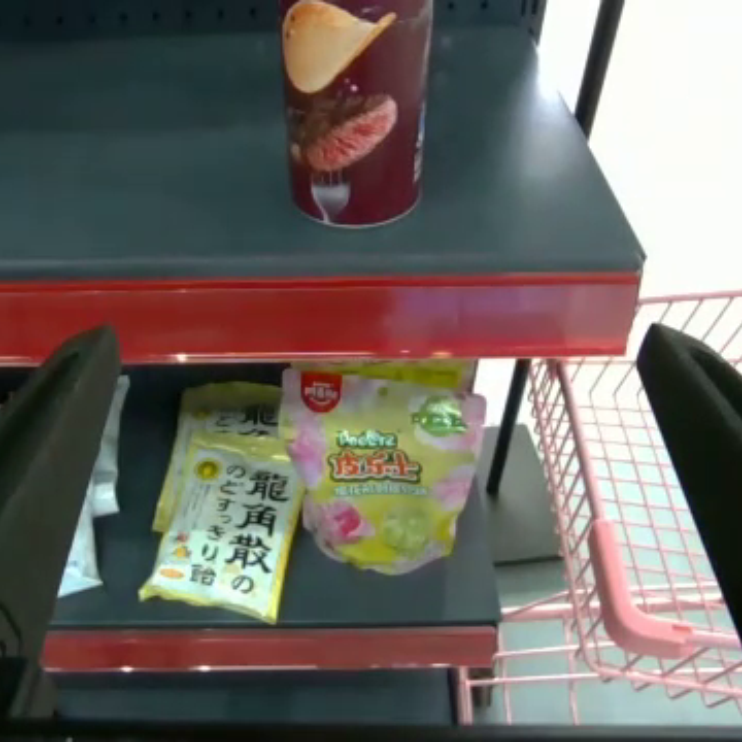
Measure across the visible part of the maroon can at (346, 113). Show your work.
Actual span ≈ 6.0 cm
Endpoints: (287, 113), (423, 113)
Span in the image = 423 − 287 = 136 px
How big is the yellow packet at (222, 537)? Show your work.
Actual span ≈ 17.7 cm
Endpoints: (208, 604), (244, 437)
Span in the image = √((244 − 208)² + (604 − 437)²) = 171 px
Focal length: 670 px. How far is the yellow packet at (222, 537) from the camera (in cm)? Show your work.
Distance = focal length × actual span ÷ span in the image = 670 × 17.7 ÷ 171 = 69.4 cm
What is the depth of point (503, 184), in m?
0.345
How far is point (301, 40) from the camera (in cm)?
27.1
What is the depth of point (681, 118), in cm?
236.3
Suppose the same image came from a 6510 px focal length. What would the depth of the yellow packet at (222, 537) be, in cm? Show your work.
Distance = focal length × actual span ÷ span in the image = 6510 × 17.7 ÷ 171 = 673.8 cm
